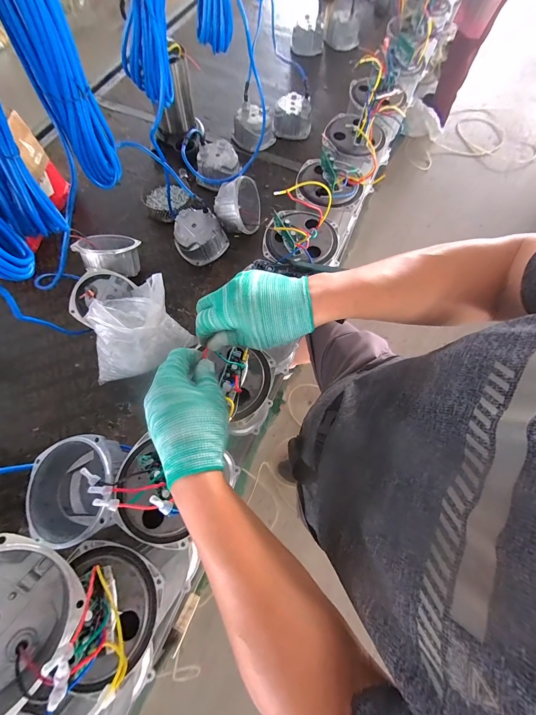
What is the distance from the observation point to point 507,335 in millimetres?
211

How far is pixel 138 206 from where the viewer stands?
84.8cm

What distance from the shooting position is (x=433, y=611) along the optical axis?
17.1 cm

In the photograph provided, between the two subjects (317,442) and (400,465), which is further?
(317,442)

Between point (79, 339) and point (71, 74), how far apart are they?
49.6 centimetres

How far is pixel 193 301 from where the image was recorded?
730mm

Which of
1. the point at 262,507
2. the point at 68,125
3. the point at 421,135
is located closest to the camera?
the point at 68,125

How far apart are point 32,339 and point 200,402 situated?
67.2cm

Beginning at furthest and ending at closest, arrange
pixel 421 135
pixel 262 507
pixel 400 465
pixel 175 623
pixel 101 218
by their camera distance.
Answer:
pixel 421 135 > pixel 262 507 > pixel 101 218 > pixel 175 623 > pixel 400 465

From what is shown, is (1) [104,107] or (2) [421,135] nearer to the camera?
(1) [104,107]

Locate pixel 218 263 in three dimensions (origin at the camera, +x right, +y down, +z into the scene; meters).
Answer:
(-0.138, -0.262, 0.774)

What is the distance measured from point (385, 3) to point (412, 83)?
1.068m

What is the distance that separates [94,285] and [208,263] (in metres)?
0.285

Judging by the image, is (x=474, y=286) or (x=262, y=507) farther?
(x=262, y=507)

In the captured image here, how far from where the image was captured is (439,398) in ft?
0.789

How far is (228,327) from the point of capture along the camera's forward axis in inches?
11.57

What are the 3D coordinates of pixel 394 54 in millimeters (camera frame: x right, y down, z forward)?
(321, -768, 700)

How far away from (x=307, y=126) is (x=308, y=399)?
44.92 inches

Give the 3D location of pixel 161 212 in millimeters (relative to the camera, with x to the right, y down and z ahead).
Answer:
(-299, -405, 773)

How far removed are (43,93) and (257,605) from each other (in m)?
0.627

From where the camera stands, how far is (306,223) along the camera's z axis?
514 mm

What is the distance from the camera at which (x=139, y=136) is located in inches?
38.84

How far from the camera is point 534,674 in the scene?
0.128 meters
